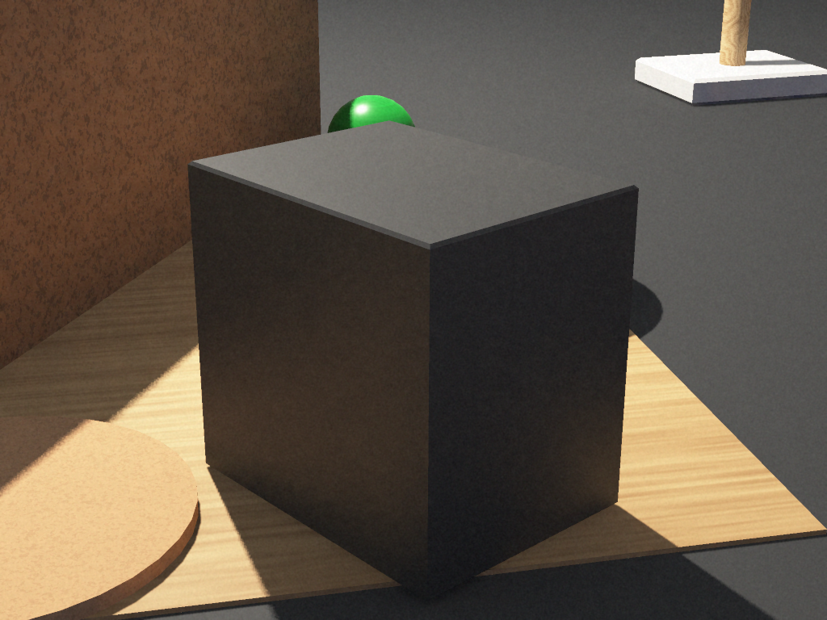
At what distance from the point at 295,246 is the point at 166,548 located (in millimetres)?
74

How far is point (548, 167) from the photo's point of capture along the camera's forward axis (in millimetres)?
308

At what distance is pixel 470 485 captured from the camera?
28.4 centimetres

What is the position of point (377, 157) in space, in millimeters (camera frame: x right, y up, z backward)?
(-9, 36, -317)

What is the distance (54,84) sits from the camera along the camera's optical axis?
410 mm

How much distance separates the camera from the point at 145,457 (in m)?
0.34

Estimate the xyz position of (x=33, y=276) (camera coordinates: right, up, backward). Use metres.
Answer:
(-0.117, 0.010, -0.411)

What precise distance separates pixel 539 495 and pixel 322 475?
0.05 meters

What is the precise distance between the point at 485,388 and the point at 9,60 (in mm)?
192

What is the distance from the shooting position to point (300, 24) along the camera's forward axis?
59.6 centimetres

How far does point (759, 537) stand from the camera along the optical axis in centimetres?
31.1

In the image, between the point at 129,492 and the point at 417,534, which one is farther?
the point at 129,492

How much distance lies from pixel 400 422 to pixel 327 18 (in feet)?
2.57

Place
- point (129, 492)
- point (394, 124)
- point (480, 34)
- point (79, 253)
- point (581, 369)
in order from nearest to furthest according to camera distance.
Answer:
point (581, 369)
point (129, 492)
point (394, 124)
point (79, 253)
point (480, 34)

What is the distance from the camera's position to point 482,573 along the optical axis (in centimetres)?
29.7

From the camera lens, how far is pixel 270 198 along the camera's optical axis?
291 millimetres

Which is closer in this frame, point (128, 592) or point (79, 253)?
point (128, 592)
